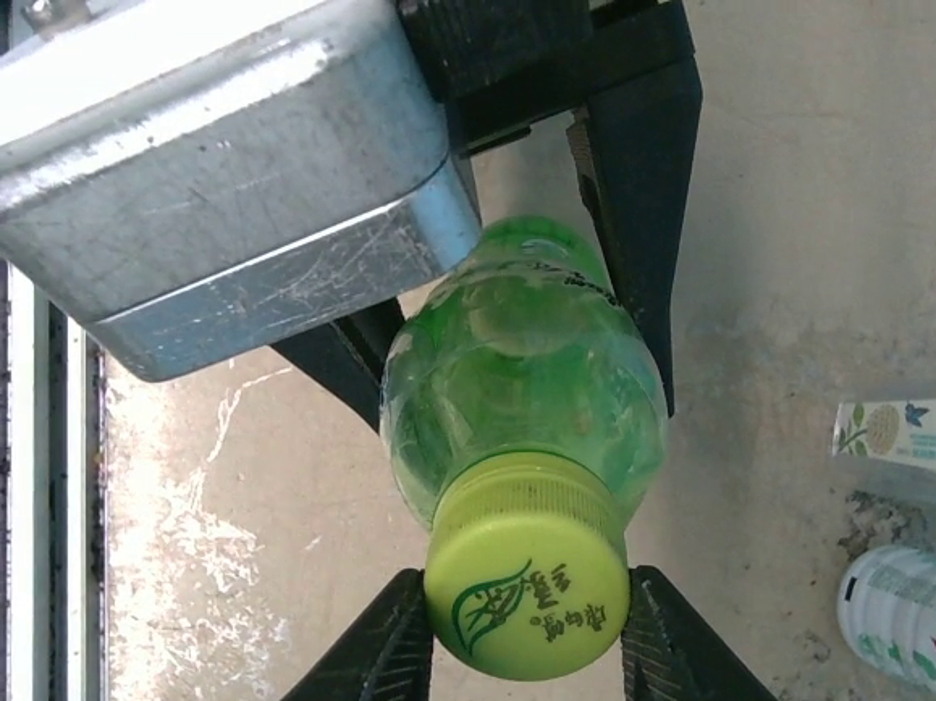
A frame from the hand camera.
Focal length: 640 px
Question: If pixels are streamed from the bottom row upward, does the yellow-green cap at pixel [526, 577] arrive after the translucent green plastic bottle at pixel [526, 419]? Return JSON.
Answer: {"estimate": "no"}

Question: Does a band rising from the image's bottom edge touch the translucent green plastic bottle at pixel [526, 419] before it touches the yellow-green cap at pixel [526, 577]? Return JSON.
Answer: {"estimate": "no"}

